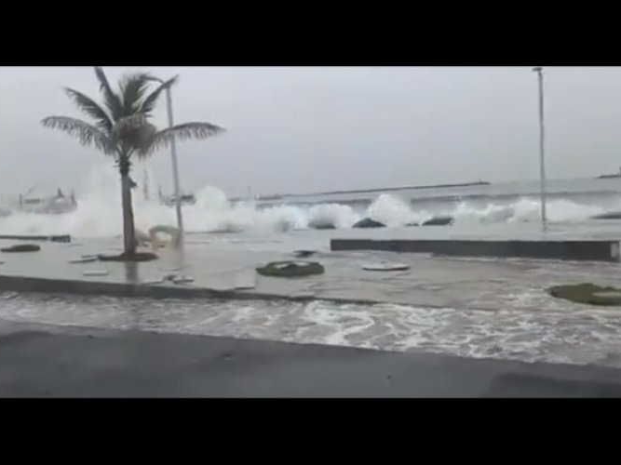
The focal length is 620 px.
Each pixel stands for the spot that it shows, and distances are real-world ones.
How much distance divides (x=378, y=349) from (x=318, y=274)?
4.46 metres

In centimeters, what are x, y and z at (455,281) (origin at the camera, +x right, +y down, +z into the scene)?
(199, 67, 856)

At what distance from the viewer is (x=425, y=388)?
3832 mm

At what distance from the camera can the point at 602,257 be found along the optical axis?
10.5 meters

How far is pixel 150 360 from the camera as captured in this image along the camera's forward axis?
469 centimetres

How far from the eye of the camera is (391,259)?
11513 millimetres

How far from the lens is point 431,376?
4.08m

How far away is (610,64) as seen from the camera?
4204 millimetres

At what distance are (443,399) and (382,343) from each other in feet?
5.43

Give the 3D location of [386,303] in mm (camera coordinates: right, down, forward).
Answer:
(844, 788, 6902)

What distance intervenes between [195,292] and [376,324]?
108 inches

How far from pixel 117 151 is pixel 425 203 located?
70.5ft

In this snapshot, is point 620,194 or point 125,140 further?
point 620,194

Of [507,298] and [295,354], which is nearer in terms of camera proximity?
[295,354]

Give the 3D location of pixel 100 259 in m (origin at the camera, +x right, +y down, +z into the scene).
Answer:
(-4.07, 0.51, 12.03)

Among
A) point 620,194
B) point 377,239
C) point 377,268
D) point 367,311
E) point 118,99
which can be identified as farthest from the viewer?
point 620,194

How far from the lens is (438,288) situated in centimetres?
795

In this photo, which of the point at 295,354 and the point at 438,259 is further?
the point at 438,259

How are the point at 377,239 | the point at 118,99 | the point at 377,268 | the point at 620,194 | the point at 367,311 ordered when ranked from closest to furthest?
the point at 367,311 < the point at 377,268 < the point at 118,99 < the point at 377,239 < the point at 620,194

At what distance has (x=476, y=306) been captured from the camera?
6.76 meters

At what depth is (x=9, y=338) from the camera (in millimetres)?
5615

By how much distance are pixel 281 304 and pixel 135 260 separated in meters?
5.61

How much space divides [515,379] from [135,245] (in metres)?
9.92
